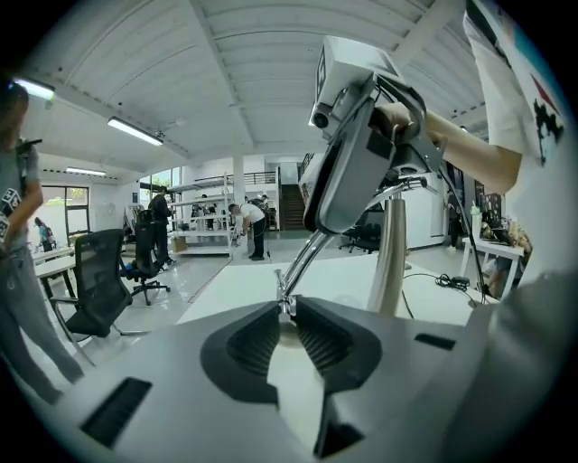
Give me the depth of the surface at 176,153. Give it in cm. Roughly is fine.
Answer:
248 cm
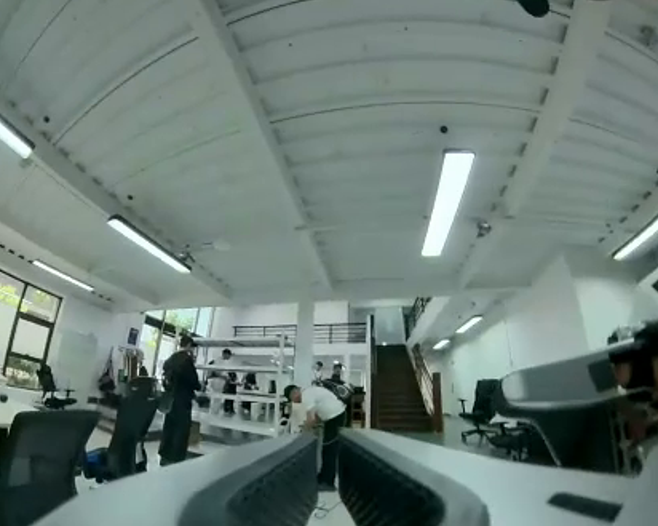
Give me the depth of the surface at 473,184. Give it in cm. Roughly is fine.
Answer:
210 cm
